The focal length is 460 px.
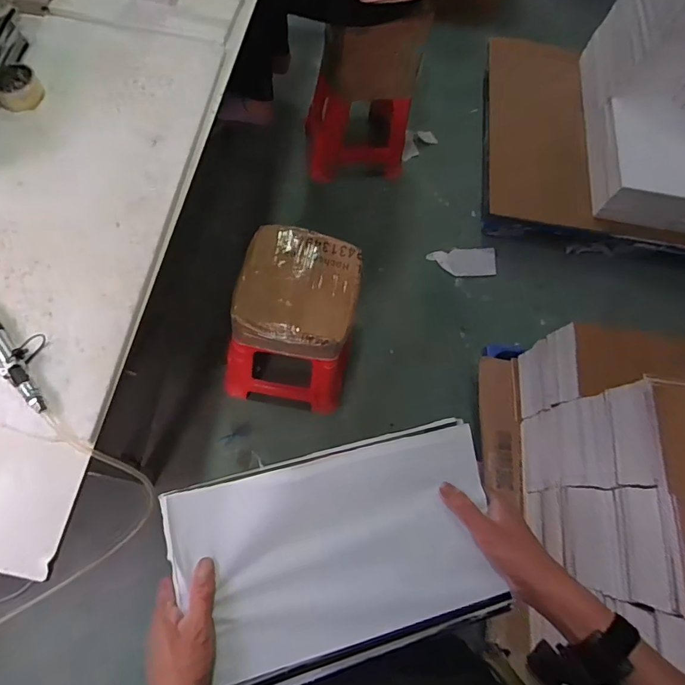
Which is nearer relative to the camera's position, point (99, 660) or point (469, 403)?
point (99, 660)

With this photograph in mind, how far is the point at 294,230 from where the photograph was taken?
121.2 cm

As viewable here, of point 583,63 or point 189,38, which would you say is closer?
point 189,38

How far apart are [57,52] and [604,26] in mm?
2322

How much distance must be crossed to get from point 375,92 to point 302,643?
68.51 inches

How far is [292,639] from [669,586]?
0.731m

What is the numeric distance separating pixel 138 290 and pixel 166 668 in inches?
20.13

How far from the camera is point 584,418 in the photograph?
120.7cm

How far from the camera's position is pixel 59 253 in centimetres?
72.4

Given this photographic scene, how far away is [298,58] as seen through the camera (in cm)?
196.2

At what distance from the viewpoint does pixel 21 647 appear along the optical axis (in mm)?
1189

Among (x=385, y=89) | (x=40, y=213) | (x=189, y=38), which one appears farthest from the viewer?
(x=385, y=89)

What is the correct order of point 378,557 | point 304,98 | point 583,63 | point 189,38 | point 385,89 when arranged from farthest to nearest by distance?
point 583,63 → point 304,98 → point 385,89 → point 189,38 → point 378,557

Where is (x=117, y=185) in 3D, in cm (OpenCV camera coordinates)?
(-41.0, -28.5, 78.4)

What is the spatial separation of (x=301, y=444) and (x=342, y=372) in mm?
283

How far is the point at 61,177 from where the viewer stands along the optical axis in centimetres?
77.8

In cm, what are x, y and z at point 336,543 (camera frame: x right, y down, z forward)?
(-1.1, 23.5, 55.7)

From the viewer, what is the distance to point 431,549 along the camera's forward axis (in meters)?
0.552

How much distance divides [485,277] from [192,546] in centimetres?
161.8

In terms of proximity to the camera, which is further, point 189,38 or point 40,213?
point 189,38

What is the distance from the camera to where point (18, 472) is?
1.999 ft

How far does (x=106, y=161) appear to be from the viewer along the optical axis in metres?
0.801

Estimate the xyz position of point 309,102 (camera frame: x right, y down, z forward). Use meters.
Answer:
(-0.162, -1.101, 2.054)
